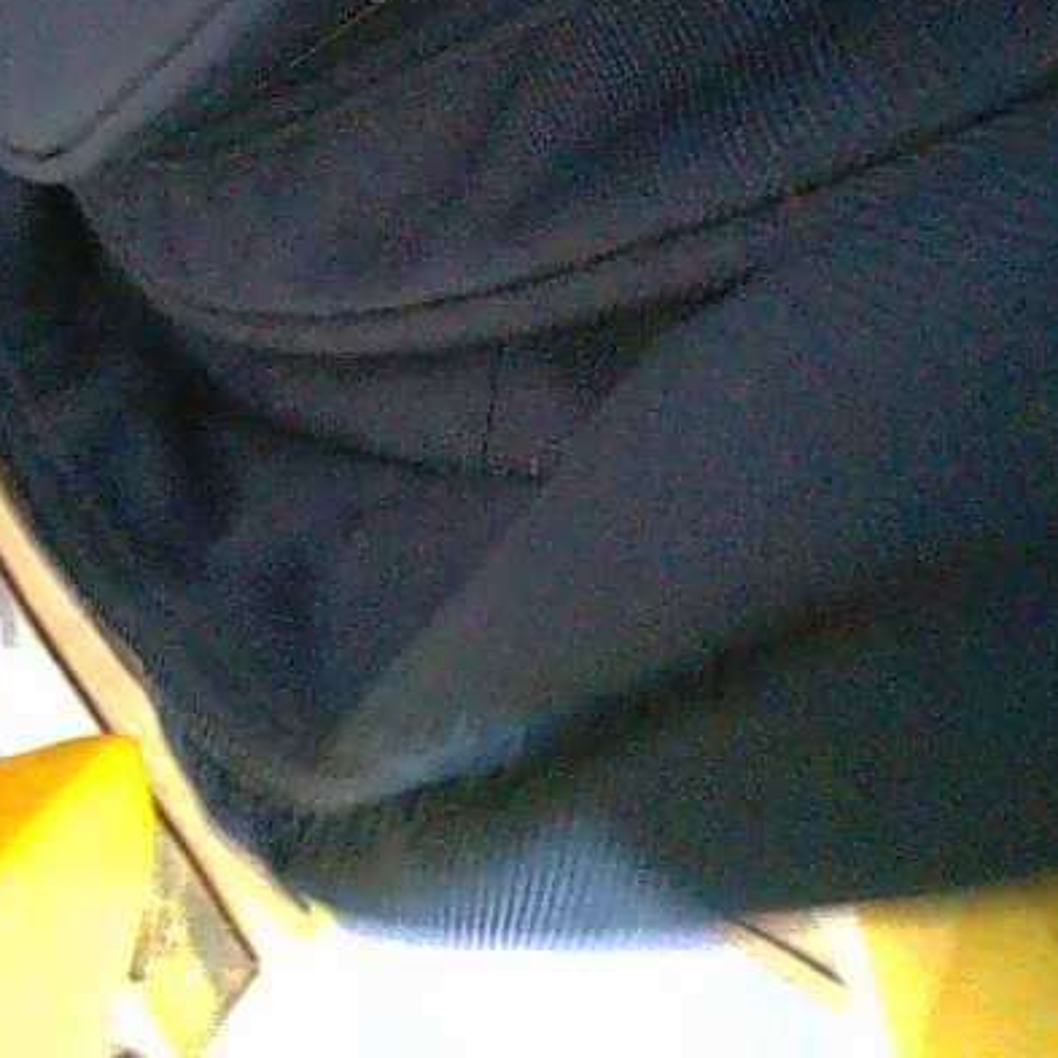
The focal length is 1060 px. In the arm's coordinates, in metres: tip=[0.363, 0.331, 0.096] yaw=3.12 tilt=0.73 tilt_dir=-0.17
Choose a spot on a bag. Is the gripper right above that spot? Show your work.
Bag: pixel (784, 445)
Spot straight below the gripper: (529, 765)
Offset right in the image ≈ 0.016 m
Offset up in the image ≈ 0.033 m
Image right, in the arm's axes = (cos(yaw), sin(yaw)) = (cos(3.12), sin(3.12)) = (-1.000, 0.022)
Image up, in the arm's axes = (-sin(yaw), cos(yaw)) = (-0.022, -1.000)
Move = offset right × image right + offset up × image up = 0.016 × (-1.000, 0.022) + 0.033 × (-0.022, -1.000) = (-0.017, -0.033) m
Goal = tip + move = (0.363, 0.331) + (-0.017, -0.033) = (0.346, 0.298) m
Length of the move = √((-0.017)² + (-0.033)²) = 0.037 m
Lined up (within 0.02 m)? 0.037 ≥ 0.02, so no
